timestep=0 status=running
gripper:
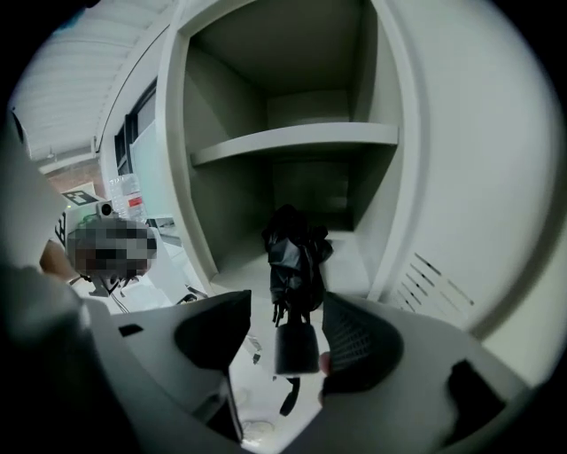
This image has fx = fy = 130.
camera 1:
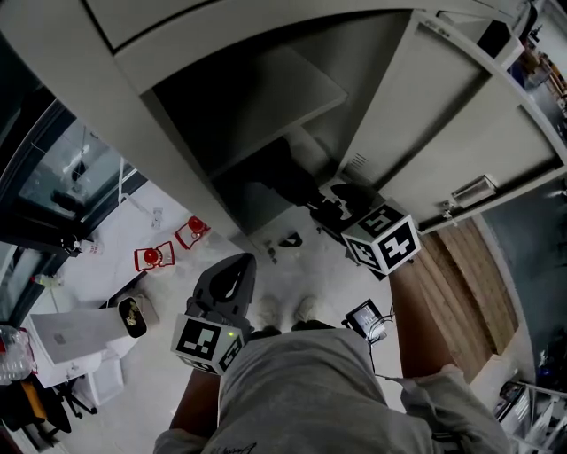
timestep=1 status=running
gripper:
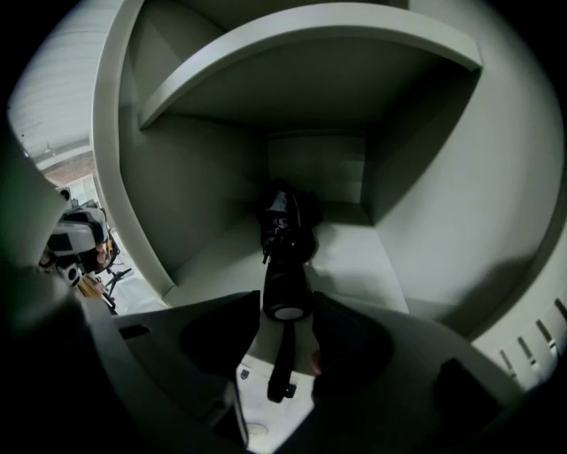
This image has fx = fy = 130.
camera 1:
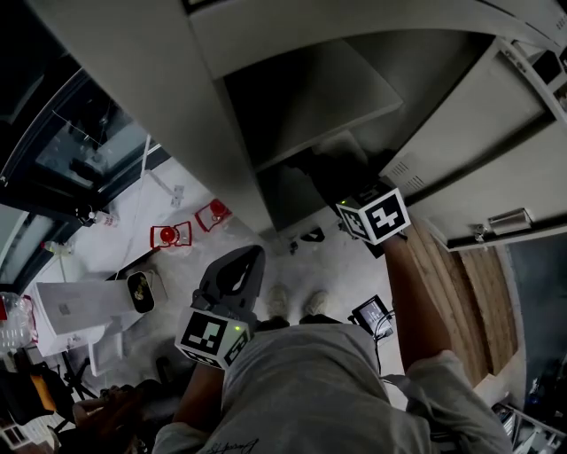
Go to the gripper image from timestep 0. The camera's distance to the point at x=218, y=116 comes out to 22 centimetres.
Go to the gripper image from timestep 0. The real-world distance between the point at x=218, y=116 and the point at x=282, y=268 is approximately 32 centimetres.
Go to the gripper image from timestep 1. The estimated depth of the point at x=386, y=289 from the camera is 12 centimetres.
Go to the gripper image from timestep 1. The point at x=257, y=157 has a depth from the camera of 34 centimetres.
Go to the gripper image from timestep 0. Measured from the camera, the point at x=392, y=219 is 13 centimetres away.
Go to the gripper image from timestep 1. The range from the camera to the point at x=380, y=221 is 21 centimetres.
